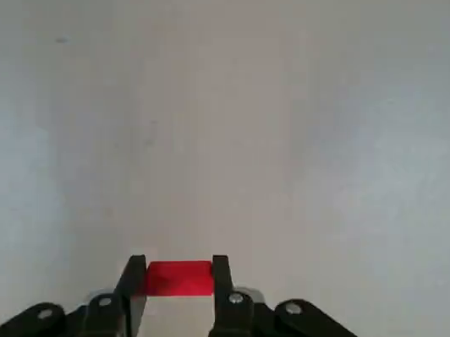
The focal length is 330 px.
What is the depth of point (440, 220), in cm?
26.2
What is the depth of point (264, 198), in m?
0.270
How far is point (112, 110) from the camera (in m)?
0.259
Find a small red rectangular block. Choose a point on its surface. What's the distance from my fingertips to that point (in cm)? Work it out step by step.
Where the fingertips would meet: pixel (181, 269), depth ≈ 15.6 cm
Small red rectangular block: pixel (170, 279), depth ≈ 14.8 cm
Forward = object depth - fingertip depth = 14.8 - 15.6 = -0.8 cm
Right of the fingertips ≈ -0.4 cm
Down from the fingertips ≈ 0.2 cm
Straight-line distance = sqrt(forward^2 + right^2 + down^2) = sqrt((-0.8)^2 + (-0.4)^2 + 0.2^2) = 0.9 cm
